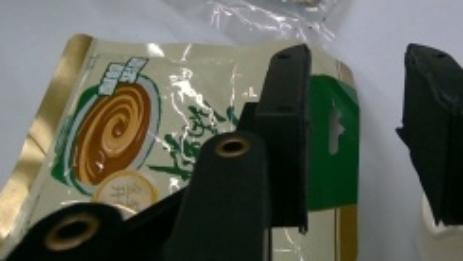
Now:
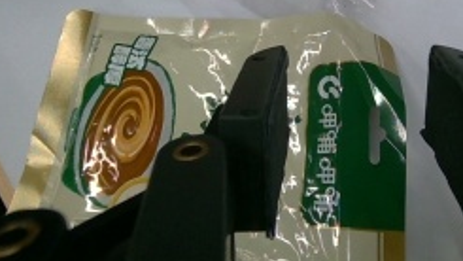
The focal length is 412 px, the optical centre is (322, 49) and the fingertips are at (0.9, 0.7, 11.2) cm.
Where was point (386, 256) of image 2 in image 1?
[341, 229]
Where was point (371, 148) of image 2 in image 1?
[330, 142]
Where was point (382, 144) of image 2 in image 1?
[340, 138]
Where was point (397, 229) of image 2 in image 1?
[351, 205]
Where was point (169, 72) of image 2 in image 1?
[157, 85]
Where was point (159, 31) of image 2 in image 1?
[150, 53]
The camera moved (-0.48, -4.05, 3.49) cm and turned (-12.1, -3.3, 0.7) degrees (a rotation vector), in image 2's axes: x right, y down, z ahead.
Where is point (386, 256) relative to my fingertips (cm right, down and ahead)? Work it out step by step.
Same point in image 1: (341, 229)
Lens distortion: small
Without the rotation = (341, 229) rotated by (12.1, 3.3, -0.7) degrees = (364, 133)
Parallax in y = 133 − 256 = -123 px
Pixels from centre = 133 − 49 = 84 px
Depth = (focal length × move down − pixels from centre × move ahead) ÷ parallax = (412 × (-4.05) − 84 × 3.49) ÷ (-123) = (-1668.6 − 293.16) ÷ (-123) = -1961.76 ÷ (-123) = 15.9 cm
Right of the camera = (x − centre x) × depth ÷ focal length = (386 − 322) × 15.9 ÷ 412 = 2.5 cm
Down from the camera = (y − centre y) × depth ÷ focal length = (256 − 49) × 15.9 ÷ 412 = 8.0 cm
From the fingertips = (right, down, depth) − fingertips = (2.5, 8.0, 15.9) − (0.9, 0.7, 11.2) = (1.6, 7.3, 4.7) cm
Is that point where the fingertips would close? no
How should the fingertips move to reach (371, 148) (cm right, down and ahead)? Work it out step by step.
Same point in image 1: (330, 142)
Lens distortion: small
Without the rotation = (330, 142) rotated by (12.1, 3.3, -0.7) degrees = (354, 53)
Parallax in y = 53 − 148 = -95 px
Pixels from centre = 53 − 49 = 4 px
Depth = (focal length × move down − pixels from centre × move ahead) ÷ parallax = (412 × (-4.05) − 4 × 3.49) ÷ (-95) = (-1668.6 − 13.96) ÷ (-95) = -1682.56 ÷ (-95) = 17.7 cm
Right of the camera = (x − centre x) × depth ÷ focal length = (371 − 322) × 17.7 ÷ 412 = 2.1 cm
Down from the camera = (y − centre y) × depth ÷ focal length = (148 − 49) × 17.7 ÷ 412 = 4.3 cm
From the fingertips = (right, down, depth) − fingertips = (2.1, 4.3, 17.7) − (0.9, 0.7, 11.2) = (1.2, 3.6, 6.5) cm
Is that point where the fingertips would close? no
